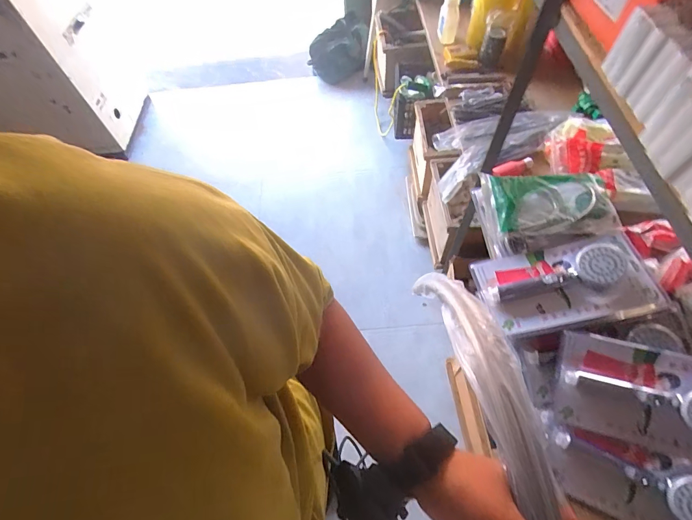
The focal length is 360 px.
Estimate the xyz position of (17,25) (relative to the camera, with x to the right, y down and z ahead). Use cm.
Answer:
(-147.9, -105.6, 163.7)

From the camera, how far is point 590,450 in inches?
24.97

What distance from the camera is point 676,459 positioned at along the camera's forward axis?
61.8 centimetres

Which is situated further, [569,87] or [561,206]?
[569,87]

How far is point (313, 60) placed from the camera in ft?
7.29

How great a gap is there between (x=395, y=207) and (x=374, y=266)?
40.8cm

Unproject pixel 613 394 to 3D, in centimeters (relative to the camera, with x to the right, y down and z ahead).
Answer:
(46.3, 23.3, 63.0)

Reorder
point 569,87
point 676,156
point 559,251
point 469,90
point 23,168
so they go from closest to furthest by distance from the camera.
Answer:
point 23,168
point 676,156
point 559,251
point 469,90
point 569,87

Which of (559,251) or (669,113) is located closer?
(669,113)

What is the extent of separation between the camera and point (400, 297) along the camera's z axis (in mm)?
1526

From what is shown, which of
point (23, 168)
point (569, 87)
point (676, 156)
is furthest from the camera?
point (569, 87)

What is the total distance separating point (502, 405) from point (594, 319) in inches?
19.29

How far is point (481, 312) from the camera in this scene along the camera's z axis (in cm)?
39.8

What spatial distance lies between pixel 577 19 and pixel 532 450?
22.49 inches

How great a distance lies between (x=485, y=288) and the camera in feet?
2.40

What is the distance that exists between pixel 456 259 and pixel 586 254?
505 mm

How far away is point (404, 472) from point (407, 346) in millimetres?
1084

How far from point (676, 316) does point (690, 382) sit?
0.16 m

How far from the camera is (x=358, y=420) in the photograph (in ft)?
1.05

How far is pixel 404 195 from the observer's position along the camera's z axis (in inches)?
76.18

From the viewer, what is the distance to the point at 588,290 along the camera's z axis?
2.297ft

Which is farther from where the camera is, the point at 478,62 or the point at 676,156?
the point at 478,62

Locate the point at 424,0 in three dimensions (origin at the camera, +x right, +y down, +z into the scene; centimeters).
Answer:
(34.7, -113.7, 160.0)
